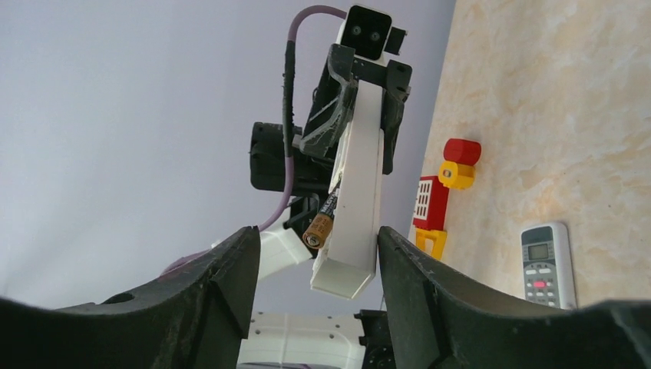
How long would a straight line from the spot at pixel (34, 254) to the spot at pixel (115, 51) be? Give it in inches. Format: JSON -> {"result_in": 18.5}
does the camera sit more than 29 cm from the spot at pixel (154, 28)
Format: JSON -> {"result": true}
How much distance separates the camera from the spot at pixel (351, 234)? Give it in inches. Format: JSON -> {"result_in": 5.6}
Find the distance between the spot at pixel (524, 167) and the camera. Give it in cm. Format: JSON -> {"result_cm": 42.3}
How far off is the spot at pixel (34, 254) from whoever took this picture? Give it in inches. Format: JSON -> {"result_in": 27.9}
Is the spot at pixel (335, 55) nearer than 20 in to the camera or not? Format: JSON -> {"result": true}
